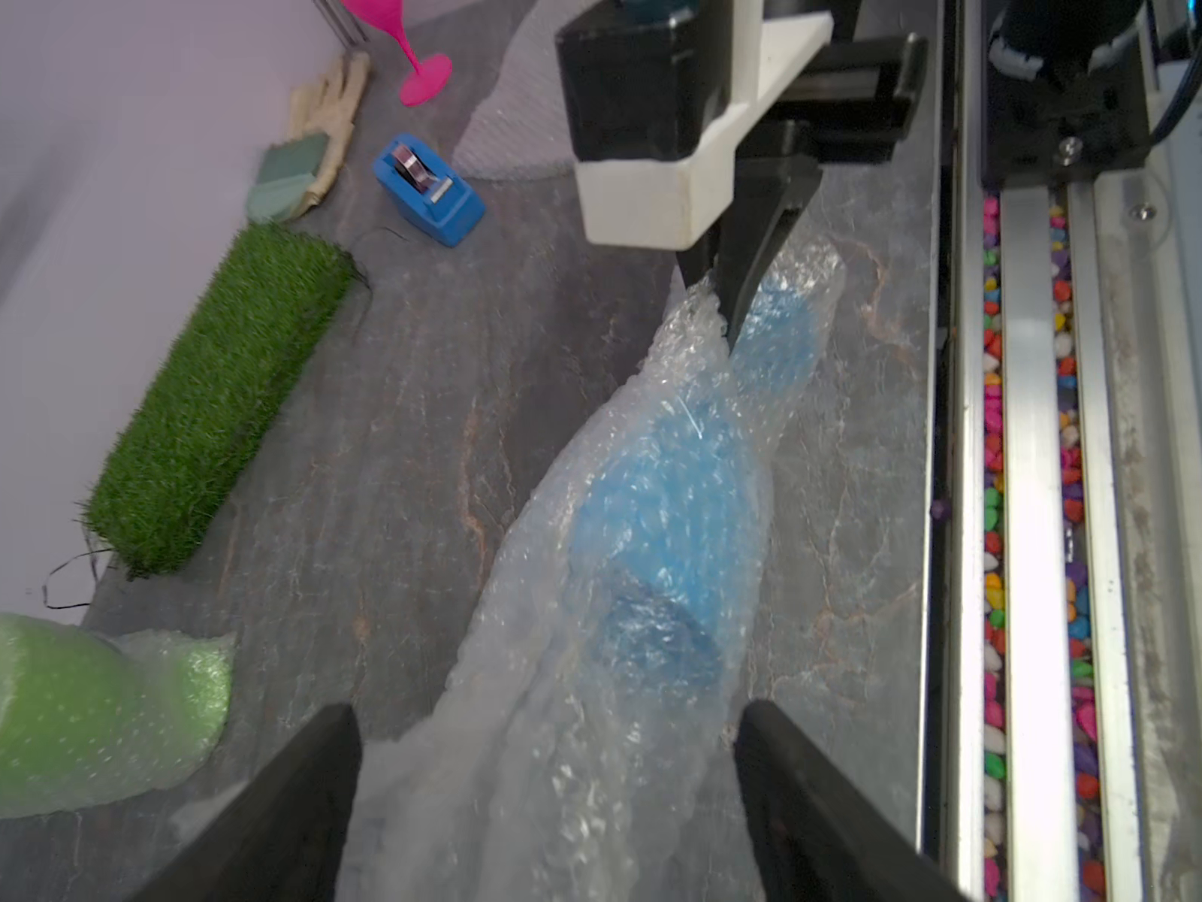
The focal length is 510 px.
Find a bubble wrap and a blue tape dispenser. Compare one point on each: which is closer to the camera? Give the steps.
Bubble wrap: pixel (27, 715), depth ~ 26.2 cm
Blue tape dispenser: pixel (433, 195), depth ~ 45.8 cm
Comparison: 26.2 < 45.8
Answer: bubble wrap
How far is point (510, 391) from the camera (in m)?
0.396
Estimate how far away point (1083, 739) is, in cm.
21.6
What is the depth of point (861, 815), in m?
0.067
